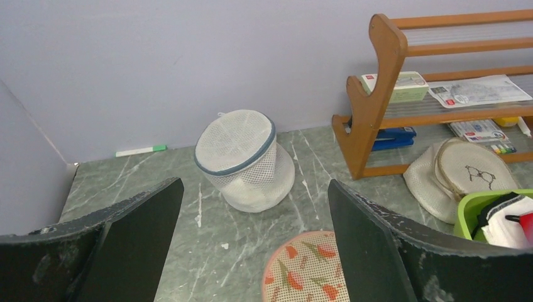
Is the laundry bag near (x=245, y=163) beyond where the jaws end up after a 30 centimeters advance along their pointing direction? No
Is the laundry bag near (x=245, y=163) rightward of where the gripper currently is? No
